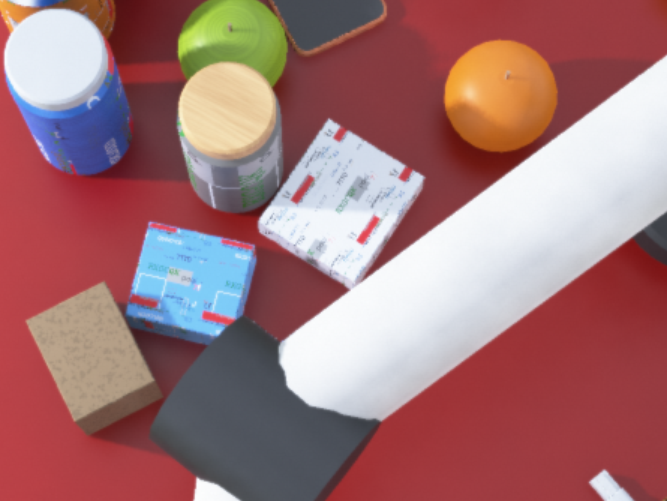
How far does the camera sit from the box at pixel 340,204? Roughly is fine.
~1.05m
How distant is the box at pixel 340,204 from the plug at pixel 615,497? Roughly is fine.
~0.25m
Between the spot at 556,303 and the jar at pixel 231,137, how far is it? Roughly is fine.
~0.25m
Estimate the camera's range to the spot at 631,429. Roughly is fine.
~1.05m
